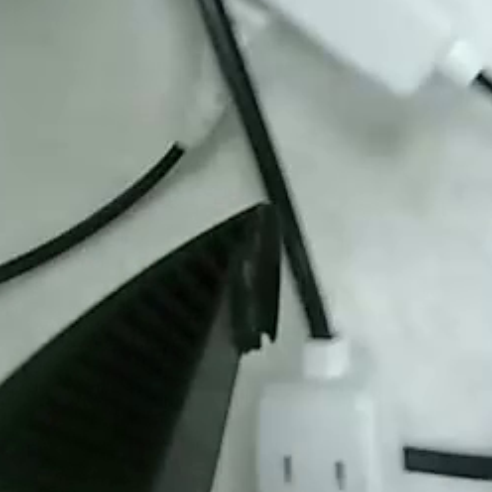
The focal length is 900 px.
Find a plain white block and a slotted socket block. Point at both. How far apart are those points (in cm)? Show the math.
Plain white block: pixel (334, 6), depth ≈ 19.5 cm
Slotted socket block: pixel (320, 485), depth ≈ 21.3 cm
Offset across the image ≈ 11.1 cm
Depth offset = 21.3 - 19.5 = 1.8 cm
Distance = √(offset across the image² + depth offset²) = √(11.1² + 1.8²) = 11.2 cm
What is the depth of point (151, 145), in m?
0.23
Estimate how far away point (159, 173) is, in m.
0.22
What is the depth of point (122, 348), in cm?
9.8
